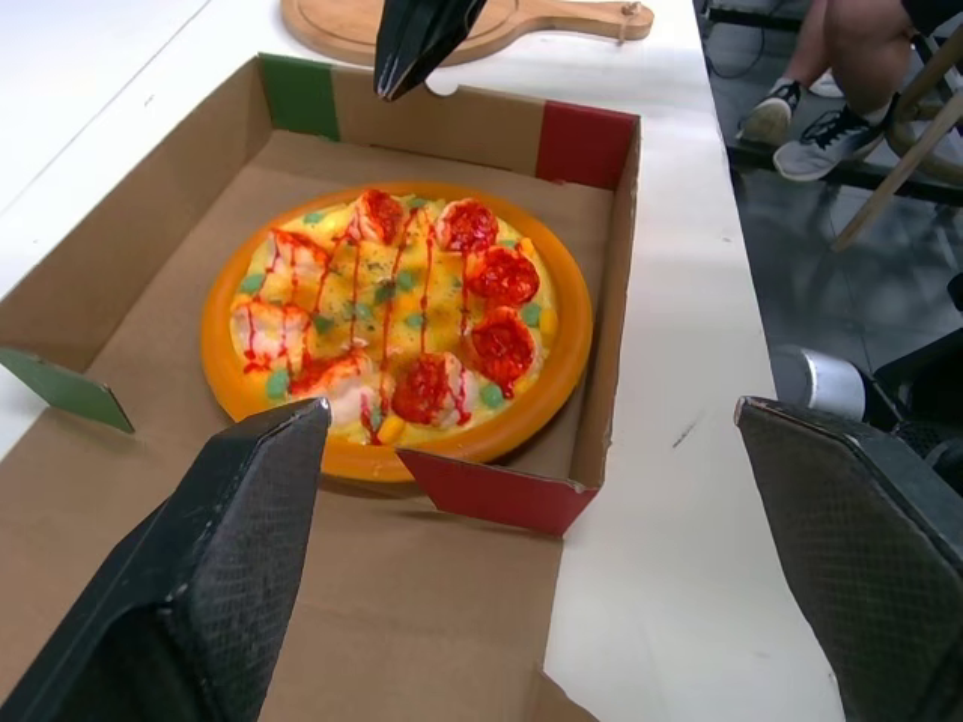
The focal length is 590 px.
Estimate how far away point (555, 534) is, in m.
0.213
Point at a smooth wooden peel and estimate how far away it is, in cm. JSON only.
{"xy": [339, 29], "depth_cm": 42.1}
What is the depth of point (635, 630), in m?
0.197
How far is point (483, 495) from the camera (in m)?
0.196
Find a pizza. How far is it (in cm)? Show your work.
Location: (407, 309)
Opposite edges: (243, 370), (545, 264)
Size in pixels = √((545 - 243)² + (370 - 264)²) = 320 px
Physical size ≈ 13.9 cm
Depth = focal length · physical size / size in pixels = 590 · 13.9 / 320 = 25.6 cm
